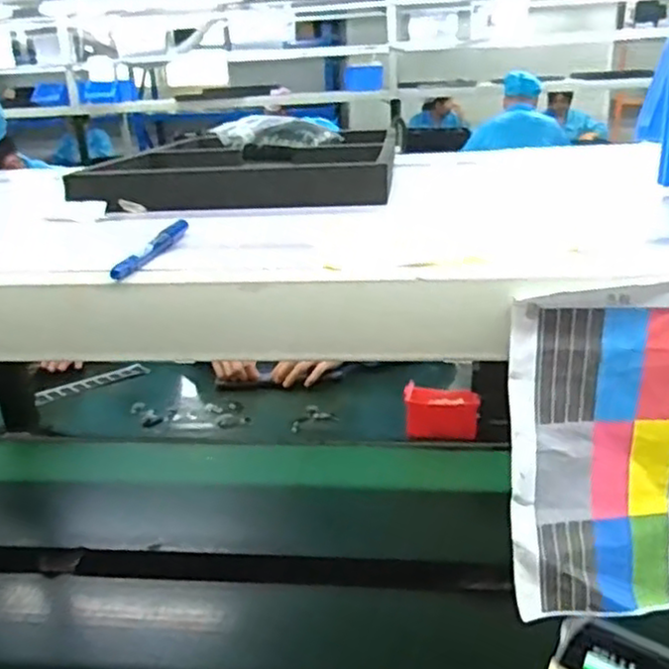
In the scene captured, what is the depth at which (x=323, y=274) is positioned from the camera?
419mm

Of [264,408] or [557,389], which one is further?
[264,408]

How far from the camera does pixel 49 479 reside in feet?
3.634

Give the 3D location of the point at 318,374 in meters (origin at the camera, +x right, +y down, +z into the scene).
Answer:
(-0.031, 0.081, 1.367)

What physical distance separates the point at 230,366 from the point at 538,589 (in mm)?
1026

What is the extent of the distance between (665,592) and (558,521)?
0.082 meters

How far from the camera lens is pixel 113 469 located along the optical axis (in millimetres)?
1126

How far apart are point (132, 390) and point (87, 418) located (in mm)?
116

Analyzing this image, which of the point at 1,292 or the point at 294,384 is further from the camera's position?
the point at 294,384

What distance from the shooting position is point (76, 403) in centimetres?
135.3

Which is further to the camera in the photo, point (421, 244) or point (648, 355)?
point (421, 244)

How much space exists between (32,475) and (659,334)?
98.5 centimetres

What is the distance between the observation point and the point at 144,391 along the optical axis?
138.0 cm

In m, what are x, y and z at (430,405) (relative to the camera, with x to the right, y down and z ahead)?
(0.155, 0.119, 1.146)

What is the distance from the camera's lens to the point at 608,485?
1.383 feet

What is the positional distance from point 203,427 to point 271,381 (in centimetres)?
21.0

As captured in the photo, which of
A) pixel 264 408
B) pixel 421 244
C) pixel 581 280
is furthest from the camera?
pixel 264 408

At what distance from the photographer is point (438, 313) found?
0.397 meters

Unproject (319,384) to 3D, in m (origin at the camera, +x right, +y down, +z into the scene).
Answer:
(-0.029, 0.102, 1.386)

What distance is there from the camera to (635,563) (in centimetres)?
42.1

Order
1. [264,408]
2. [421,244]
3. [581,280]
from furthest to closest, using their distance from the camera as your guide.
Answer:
[264,408]
[421,244]
[581,280]

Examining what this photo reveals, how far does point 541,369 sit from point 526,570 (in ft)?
0.400

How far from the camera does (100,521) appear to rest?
1116mm
